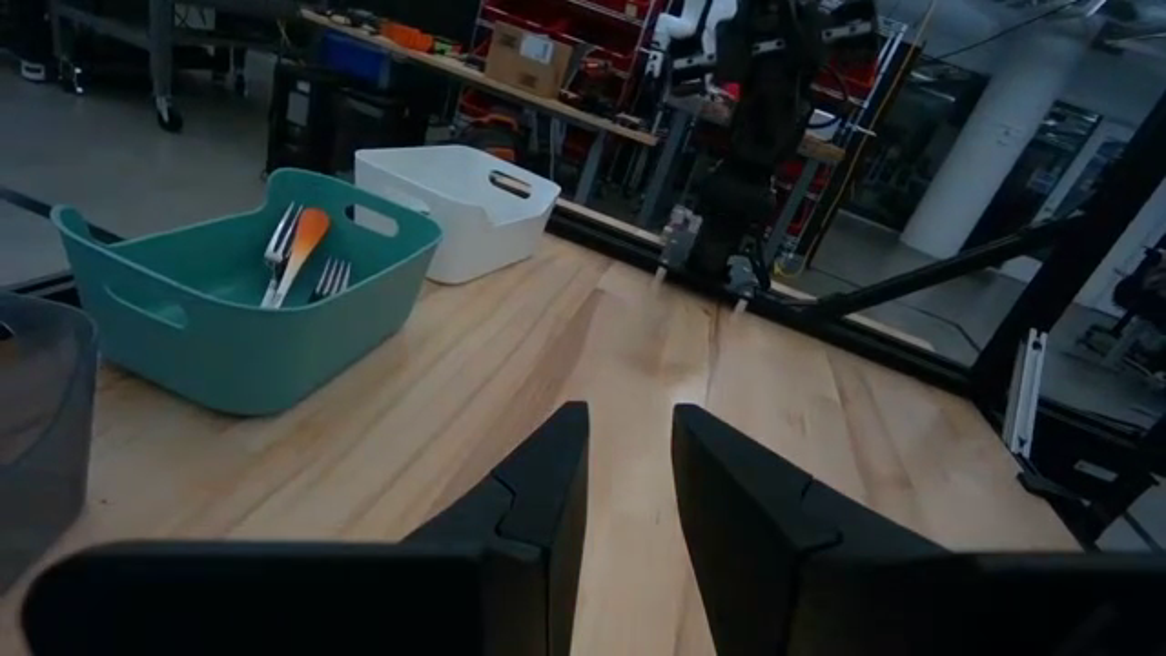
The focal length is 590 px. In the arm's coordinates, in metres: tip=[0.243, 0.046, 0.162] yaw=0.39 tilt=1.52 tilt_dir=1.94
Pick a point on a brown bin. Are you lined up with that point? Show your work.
Brown bin: pixel (28, 454)
Where the gripper would land if it went straight down: below the image
Error right in the image ≈ -0.179 m
Error up in the image ≈ 0.079 m
Image right, in the arm's axes = (cos(yaw), sin(yaw)) = (cos(0.39), sin(0.39)) = (0.925, 0.380)
Image up, in the arm's axes = (-sin(yaw), cos(yaw)) = (-0.380, 0.925)
Move = error right × image right + error up × image up = -0.179 × (0.925, 0.380) + 0.079 × (-0.380, 0.925) = (-0.196, 0.005) m
Goal = tip + move = (0.243, 0.046) + (-0.196, 0.005) = (0.047, 0.051) m
Length of the move = √((-0.196)² + 0.005²) = 0.196 m
Lined up (within 0.02 m)? 0.196 ≥ 0.02, so no
